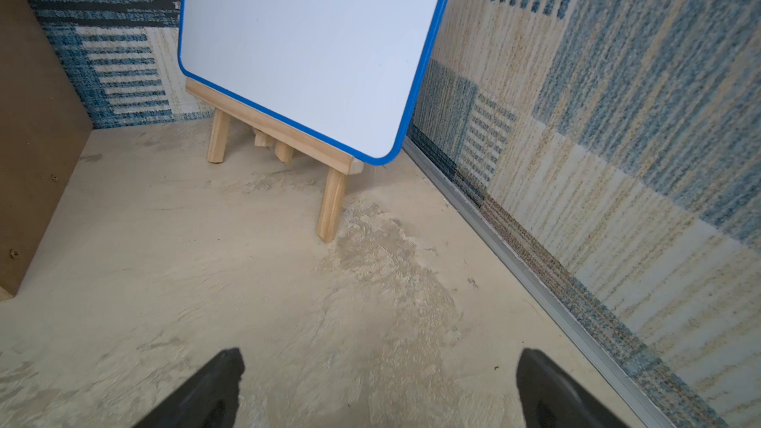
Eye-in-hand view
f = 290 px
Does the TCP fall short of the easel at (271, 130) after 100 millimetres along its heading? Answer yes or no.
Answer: Yes
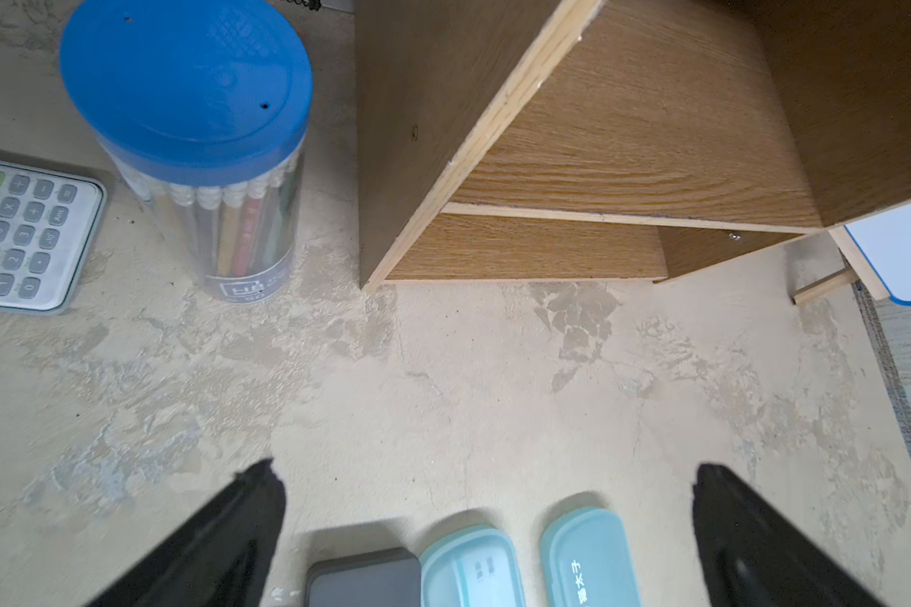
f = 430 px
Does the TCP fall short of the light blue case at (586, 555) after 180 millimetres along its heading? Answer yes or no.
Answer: No
